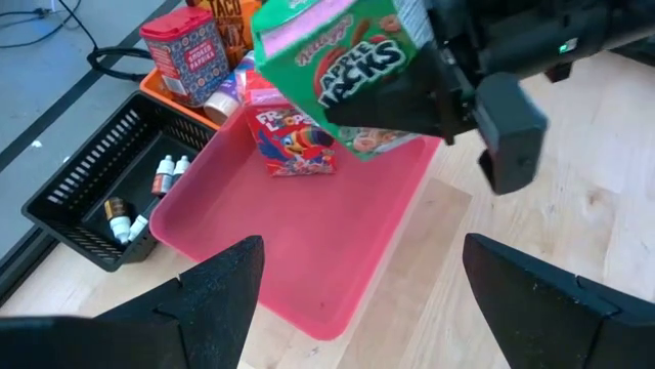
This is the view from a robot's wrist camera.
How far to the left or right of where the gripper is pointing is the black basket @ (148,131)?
left by 21.3 cm
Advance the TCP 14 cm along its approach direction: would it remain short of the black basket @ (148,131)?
yes
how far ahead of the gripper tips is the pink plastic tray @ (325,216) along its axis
approx. 21.7 cm
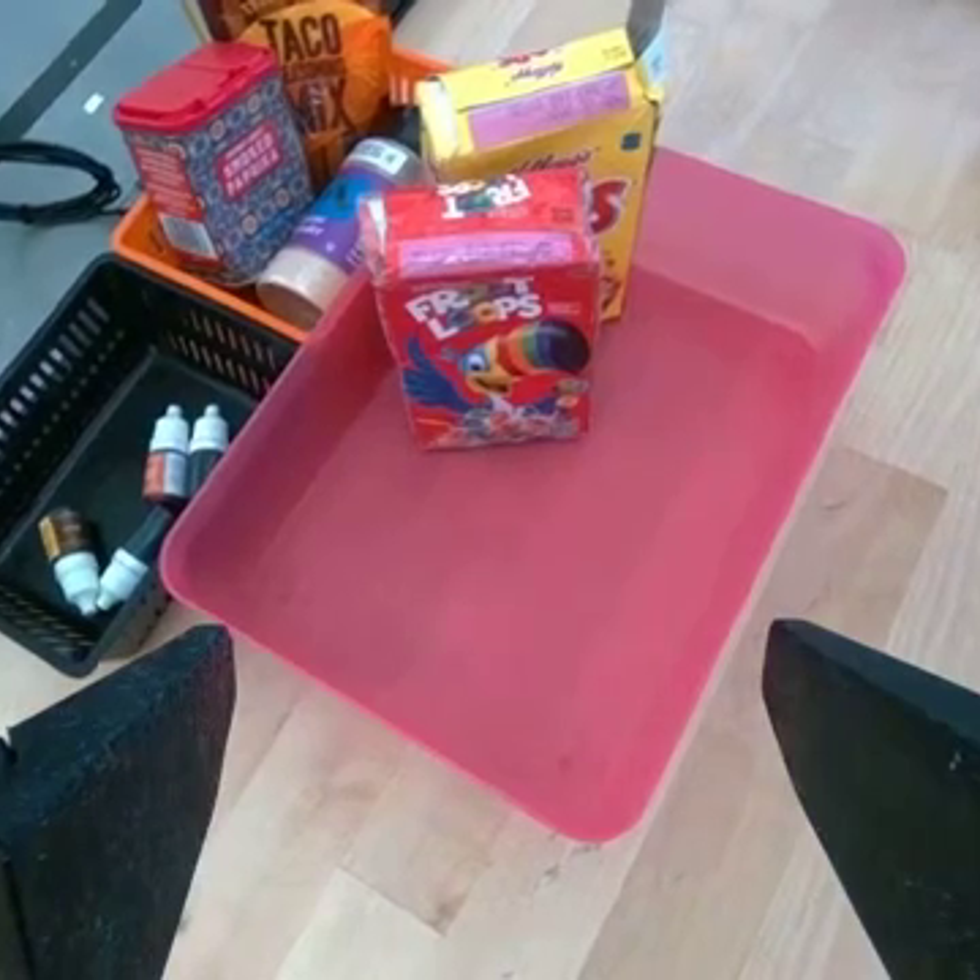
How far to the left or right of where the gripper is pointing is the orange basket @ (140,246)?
left by 13.0 cm
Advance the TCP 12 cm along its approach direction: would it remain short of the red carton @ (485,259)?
yes
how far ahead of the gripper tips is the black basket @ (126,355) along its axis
approx. 31.2 cm
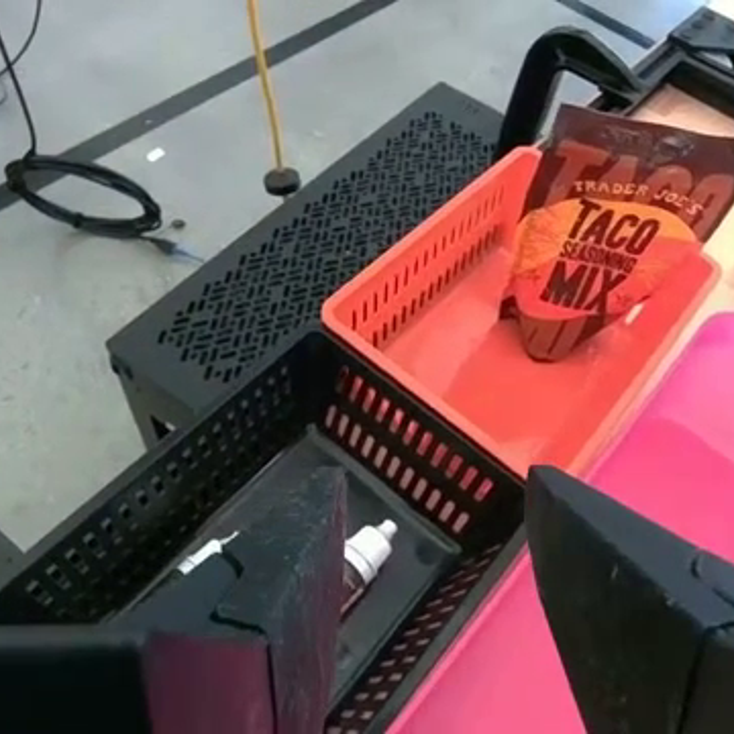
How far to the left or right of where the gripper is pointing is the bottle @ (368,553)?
left by 1.1 cm
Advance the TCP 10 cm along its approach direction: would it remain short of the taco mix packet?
yes
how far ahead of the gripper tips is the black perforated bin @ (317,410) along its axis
approx. 15.9 cm
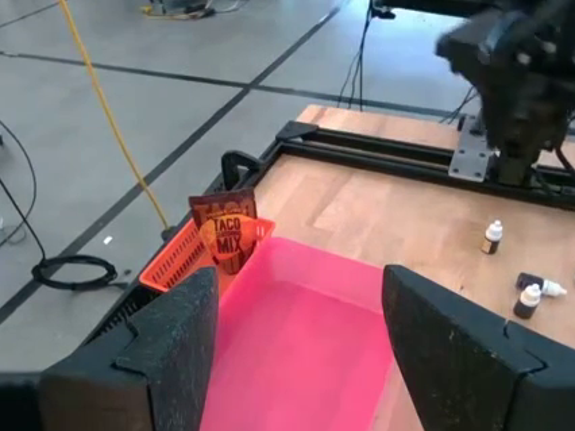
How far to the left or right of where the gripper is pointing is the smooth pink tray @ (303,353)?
right by 3.9 cm
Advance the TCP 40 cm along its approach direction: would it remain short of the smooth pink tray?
no
